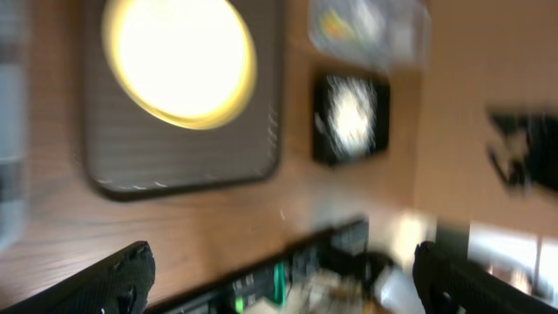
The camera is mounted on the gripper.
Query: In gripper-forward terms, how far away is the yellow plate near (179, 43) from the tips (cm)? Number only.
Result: 32.3
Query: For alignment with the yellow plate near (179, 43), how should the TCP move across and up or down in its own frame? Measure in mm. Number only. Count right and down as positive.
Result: [-132, -45]
